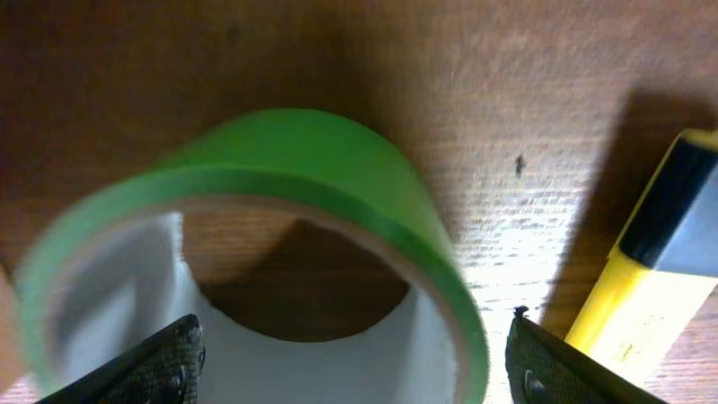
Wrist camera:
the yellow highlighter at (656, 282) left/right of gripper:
Right.
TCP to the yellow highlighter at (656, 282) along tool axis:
8 millimeters.
